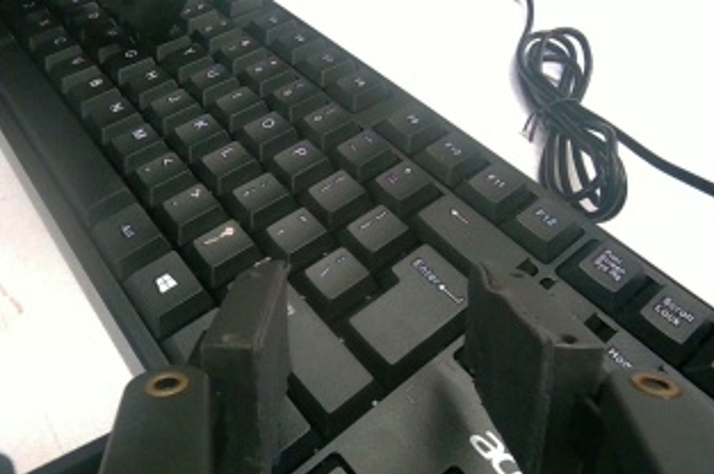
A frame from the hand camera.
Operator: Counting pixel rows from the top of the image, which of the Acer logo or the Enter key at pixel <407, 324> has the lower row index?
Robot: the Enter key
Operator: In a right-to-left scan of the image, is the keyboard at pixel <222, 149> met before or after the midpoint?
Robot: after
